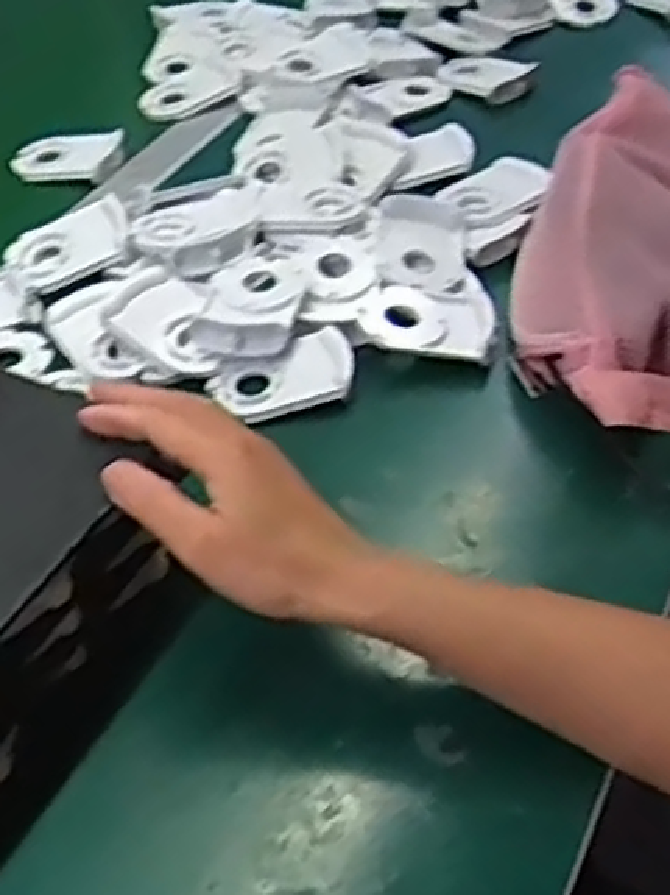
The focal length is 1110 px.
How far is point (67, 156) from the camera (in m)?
0.865
